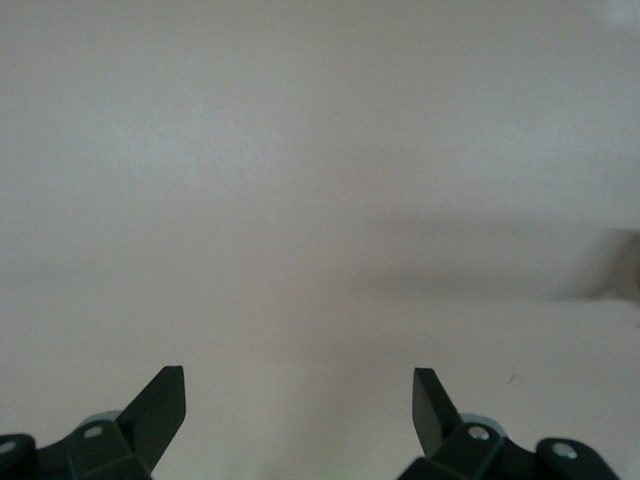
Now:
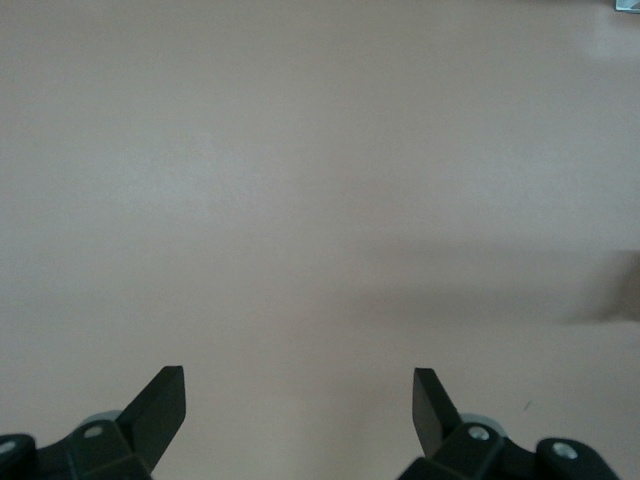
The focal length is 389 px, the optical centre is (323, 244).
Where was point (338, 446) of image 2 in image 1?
[324, 412]
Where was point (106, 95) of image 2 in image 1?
[90, 47]
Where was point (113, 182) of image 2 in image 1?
[99, 141]
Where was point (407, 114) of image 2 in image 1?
[407, 79]
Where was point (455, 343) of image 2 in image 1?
[444, 316]
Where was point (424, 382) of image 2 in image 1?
on the gripper
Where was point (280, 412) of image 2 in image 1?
[268, 377]
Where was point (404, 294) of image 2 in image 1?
[395, 265]
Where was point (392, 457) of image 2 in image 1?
[376, 424]
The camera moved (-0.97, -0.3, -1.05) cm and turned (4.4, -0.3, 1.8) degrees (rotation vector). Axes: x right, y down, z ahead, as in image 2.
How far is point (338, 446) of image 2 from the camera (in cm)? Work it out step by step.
Match in image 1: (324, 412)
Lens distortion: small
Corrected for the turn = (324, 412) rotated by (-4.4, 0.3, -1.8) degrees = (332, 449)
Parallax in x = 332 - 338 = -6 px, too small to triangulate
Depth by eye ≈ 65.2 cm
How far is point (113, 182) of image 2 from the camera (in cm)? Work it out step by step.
Match in image 1: (99, 141)
Lens distortion: small
Corrected for the turn = (99, 141) rotated by (-4.4, 0.3, -1.8) degrees = (103, 180)
Parallax in x = 103 - 113 = -10 px
Pixels from centre = 103 - 323 = -220 px
Depth = (focal length · move right - pixels from centre · move ahead) / parallax = (389 · (-0.97) - (-220) · (-1.05)) / (-10) = (-377.33 - 231) / (-10) = -608.33 / (-10) = 60.8 cm
